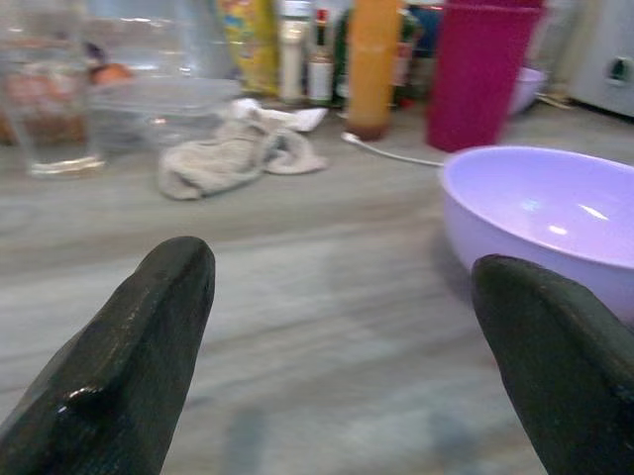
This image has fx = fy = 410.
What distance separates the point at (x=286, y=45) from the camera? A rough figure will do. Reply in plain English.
Depth: 54 cm.
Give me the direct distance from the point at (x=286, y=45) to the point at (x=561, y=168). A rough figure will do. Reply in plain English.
I get 40 cm.
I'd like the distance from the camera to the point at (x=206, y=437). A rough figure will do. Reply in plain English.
Estimated at 16 cm.
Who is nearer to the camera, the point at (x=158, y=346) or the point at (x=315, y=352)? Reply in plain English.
The point at (x=158, y=346) is closer to the camera.
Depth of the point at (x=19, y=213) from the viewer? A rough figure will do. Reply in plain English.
Looks like 29 cm.
